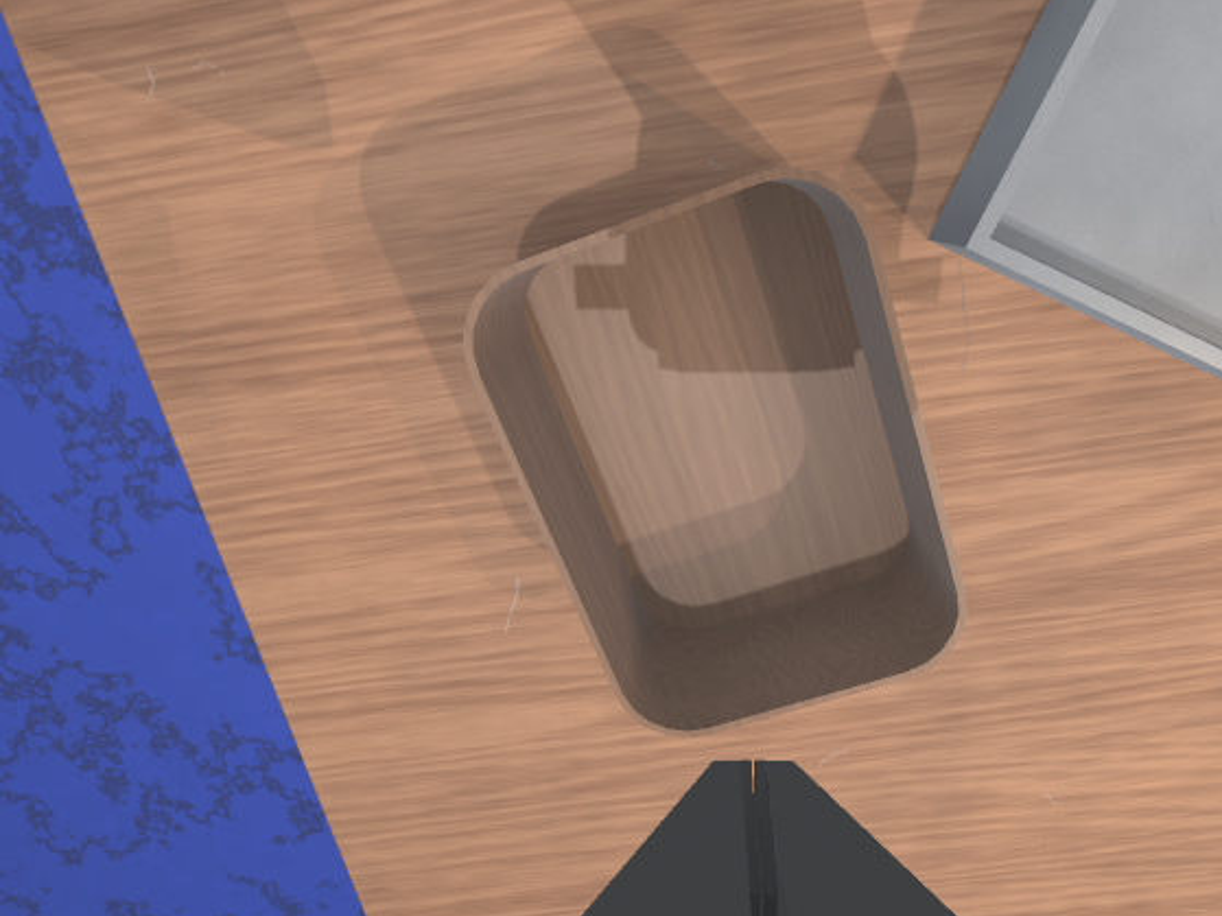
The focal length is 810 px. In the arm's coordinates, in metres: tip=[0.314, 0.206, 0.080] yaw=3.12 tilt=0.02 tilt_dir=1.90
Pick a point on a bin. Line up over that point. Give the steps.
Bin: pixel (724, 453)
Where the gripper would land: (726, 450)
Offset right in the image ≈ -0.001 m
Offset up in the image ≈ -0.001 m
Image right, in the arm's axes = (cos(yaw), sin(yaw)) = (cos(3.12), sin(3.12)) = (-1.000, 0.022)
Image up, in the arm's axes = (-sin(yaw), cos(yaw)) = (-0.022, -1.000)
Move = offset right * image right + offset up * image up = -0.001 * (-1.000, 0.022) + (-0.001) * (-0.022, -1.000) = (0.001, 0.001) m
New position = tip + move = (0.314, 0.206) + (0.001, 0.001) = (0.315, 0.207) m
Length of the move = sqrt(0.001^2 + 0.001^2) = 0.001 m
Lined up before moving (within 0.02 m)? 0.001 < 0.02, so yes
